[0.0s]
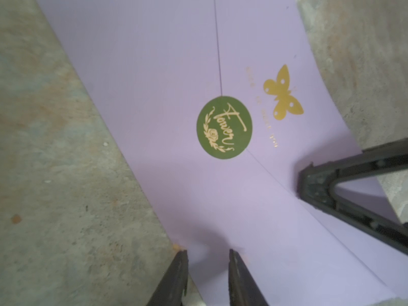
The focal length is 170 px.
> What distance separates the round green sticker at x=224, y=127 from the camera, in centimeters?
The depth of the round green sticker at x=224, y=127 is 9.4 centimeters.
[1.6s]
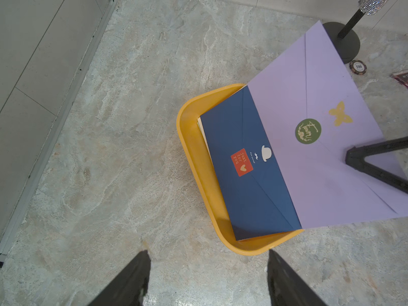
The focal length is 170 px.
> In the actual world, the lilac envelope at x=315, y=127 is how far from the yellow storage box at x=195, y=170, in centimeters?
The estimated distance from the yellow storage box at x=195, y=170 to the lilac envelope at x=315, y=127 is 17.7 centimeters.
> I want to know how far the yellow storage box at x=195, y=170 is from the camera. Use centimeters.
In this image, the depth of the yellow storage box at x=195, y=170 is roughly 27.3 centimeters.
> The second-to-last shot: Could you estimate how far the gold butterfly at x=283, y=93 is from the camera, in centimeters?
The range from the camera to the gold butterfly at x=283, y=93 is 10.3 centimeters.
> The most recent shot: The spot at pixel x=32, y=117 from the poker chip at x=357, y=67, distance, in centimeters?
The straight-line distance between the spot at pixel x=32, y=117 and the poker chip at x=357, y=67 is 71.0 centimeters.
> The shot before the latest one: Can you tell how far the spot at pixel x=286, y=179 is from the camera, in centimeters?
Seen from the camera, the spot at pixel x=286, y=179 lies at a depth of 10.2 centimeters.
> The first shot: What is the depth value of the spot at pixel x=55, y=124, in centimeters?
The camera sees the spot at pixel x=55, y=124 at a depth of 7.6 centimeters.
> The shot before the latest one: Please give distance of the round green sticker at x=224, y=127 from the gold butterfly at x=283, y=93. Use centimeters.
A straight line from the round green sticker at x=224, y=127 to the gold butterfly at x=283, y=93 would be 4.4 centimeters long.
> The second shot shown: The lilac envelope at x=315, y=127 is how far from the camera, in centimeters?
The camera's distance to the lilac envelope at x=315, y=127 comes out to 21.8 centimeters.
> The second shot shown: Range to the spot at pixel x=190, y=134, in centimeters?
The distance from the camera to the spot at pixel x=190, y=134 is 32.3 centimeters.
